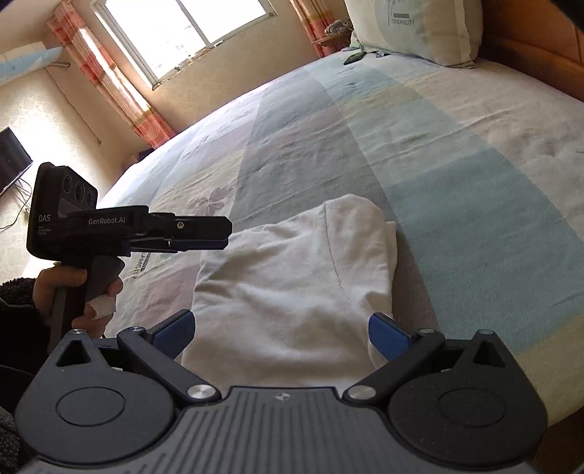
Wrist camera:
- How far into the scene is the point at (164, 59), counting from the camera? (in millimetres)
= 2015
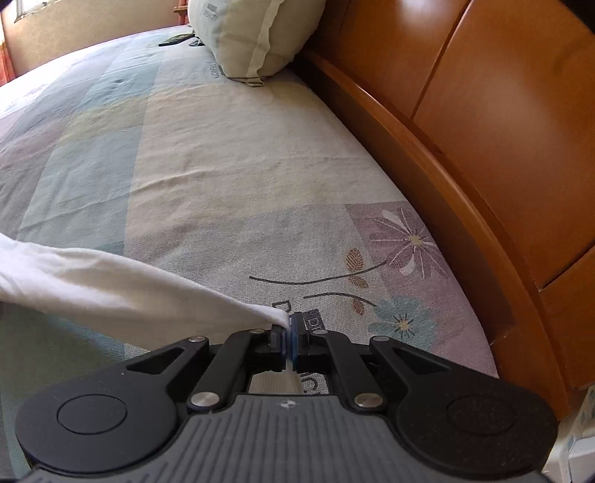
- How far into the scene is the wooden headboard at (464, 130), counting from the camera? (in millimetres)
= 232
